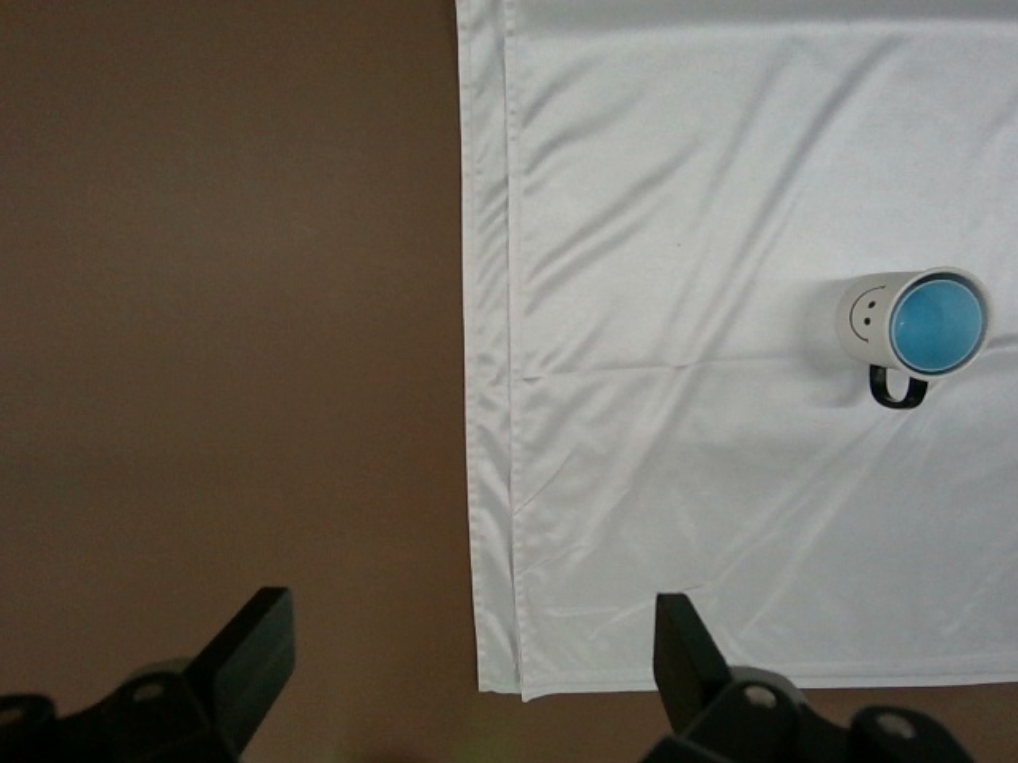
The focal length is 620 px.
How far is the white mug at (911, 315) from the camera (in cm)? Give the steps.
Actual size ≈ 10.0 cm
Opposite edges: (886, 274), (949, 374)
Size in the image = √((949 − 886)² + (374 − 274)²) = 118 px
Depth = focal length × actual size ÷ size in the image = 620 × 10.0 ÷ 118 = 52.5 cm
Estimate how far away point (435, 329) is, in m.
0.584
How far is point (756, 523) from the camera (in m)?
0.628
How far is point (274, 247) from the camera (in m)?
0.566
